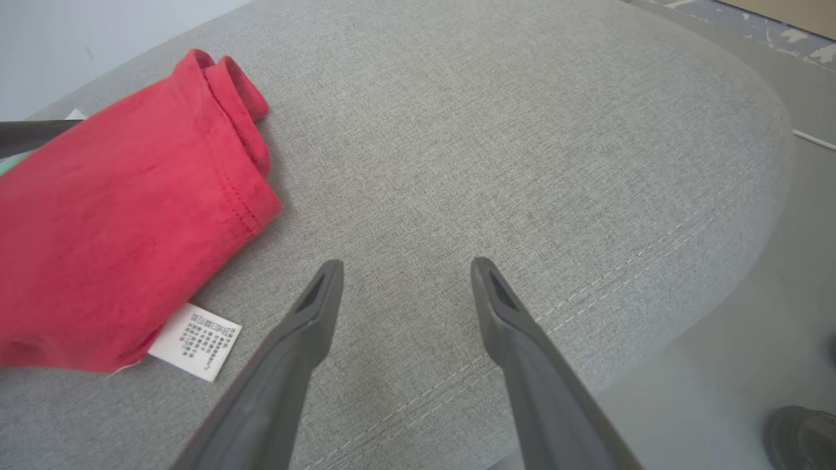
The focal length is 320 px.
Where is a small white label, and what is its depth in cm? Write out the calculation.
Location: (196, 340)
Opposite edges: (181, 368), (208, 311)
Size in pixels = sqrt((208 - 181)^2 + (368 - 311)^2) = 63 px
Actual size ≈ 2.6 cm
Depth = focal length * actual size / size in pixels = 320 * 2.6 / 63 = 13.2 cm
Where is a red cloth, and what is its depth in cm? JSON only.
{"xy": [138, 200], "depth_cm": 14.0}
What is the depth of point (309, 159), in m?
0.175
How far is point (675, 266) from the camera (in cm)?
15.2
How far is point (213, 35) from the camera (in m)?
0.280
